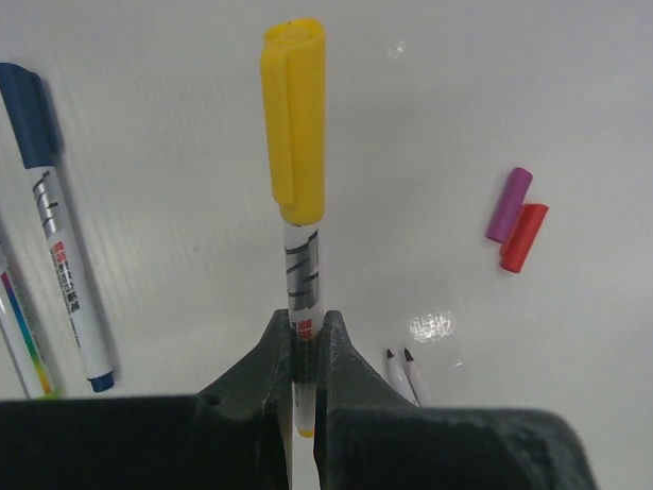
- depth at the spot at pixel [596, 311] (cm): 25.6
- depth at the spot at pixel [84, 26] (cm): 17.8
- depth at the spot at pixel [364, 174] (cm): 21.3
